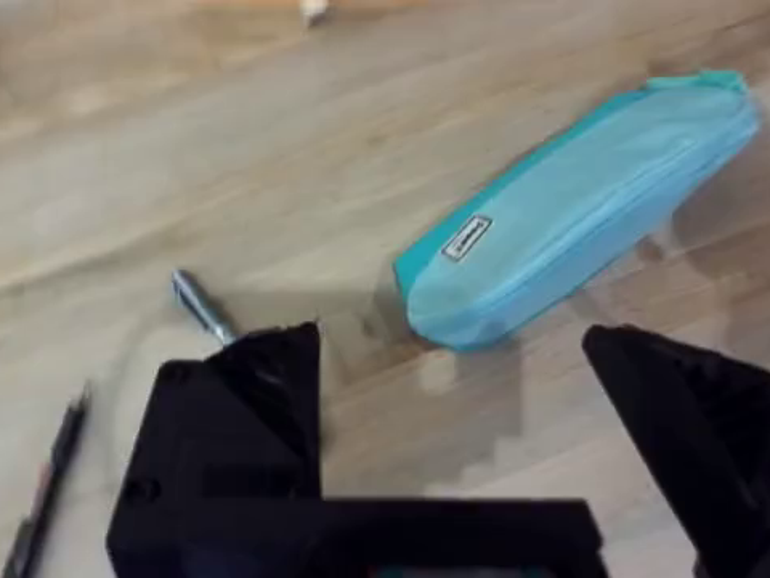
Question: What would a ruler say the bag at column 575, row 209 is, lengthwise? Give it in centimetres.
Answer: 24.9 cm

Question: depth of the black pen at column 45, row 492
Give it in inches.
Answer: 14.2 in

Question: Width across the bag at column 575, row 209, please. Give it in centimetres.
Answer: 8.5 cm

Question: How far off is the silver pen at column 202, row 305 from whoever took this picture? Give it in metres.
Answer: 0.375 m

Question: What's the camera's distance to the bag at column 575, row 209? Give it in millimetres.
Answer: 302 mm

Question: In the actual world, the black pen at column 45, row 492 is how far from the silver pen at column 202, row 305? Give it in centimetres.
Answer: 14.9 cm

